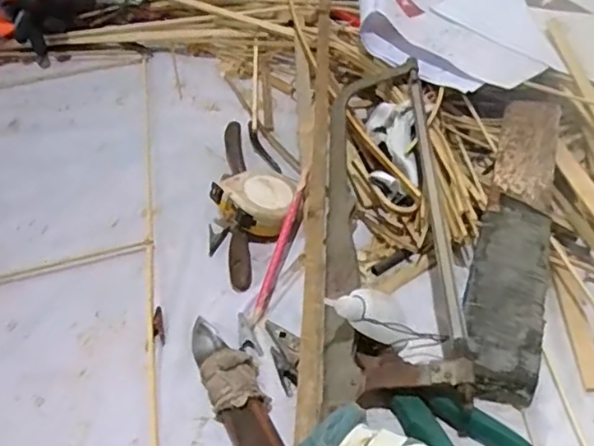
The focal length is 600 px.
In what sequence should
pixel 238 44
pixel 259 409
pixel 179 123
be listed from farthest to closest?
pixel 238 44 → pixel 179 123 → pixel 259 409

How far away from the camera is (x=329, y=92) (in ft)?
2.135

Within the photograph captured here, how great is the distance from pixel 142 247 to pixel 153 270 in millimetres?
33

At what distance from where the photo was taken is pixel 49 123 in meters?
0.755

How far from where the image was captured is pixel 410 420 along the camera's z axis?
40.4cm

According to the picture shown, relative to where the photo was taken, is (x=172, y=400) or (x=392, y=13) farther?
(x=392, y=13)

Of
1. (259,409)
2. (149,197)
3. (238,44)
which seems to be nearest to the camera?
(259,409)

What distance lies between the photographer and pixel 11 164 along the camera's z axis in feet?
2.265

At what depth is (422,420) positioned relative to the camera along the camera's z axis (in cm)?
40.4

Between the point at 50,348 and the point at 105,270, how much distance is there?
0.301 feet

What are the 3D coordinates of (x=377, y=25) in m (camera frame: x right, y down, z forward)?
(0.089, -0.220, 0.670)

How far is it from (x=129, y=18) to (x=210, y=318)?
2.075 ft

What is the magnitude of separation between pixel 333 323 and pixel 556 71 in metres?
0.371

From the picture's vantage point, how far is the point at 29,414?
45.0 cm

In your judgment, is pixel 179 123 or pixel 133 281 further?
pixel 179 123

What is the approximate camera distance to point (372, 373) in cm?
42.3

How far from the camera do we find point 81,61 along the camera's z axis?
0.869 metres

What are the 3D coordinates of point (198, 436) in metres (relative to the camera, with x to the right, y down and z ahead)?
(-0.070, 0.152, 0.426)

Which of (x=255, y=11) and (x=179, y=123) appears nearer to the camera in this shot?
(x=179, y=123)

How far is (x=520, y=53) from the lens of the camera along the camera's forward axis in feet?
2.102

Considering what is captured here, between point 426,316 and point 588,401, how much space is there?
0.129m

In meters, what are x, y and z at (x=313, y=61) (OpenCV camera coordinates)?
(0.019, -0.189, 0.702)

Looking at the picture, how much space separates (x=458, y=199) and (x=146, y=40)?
1.870 ft
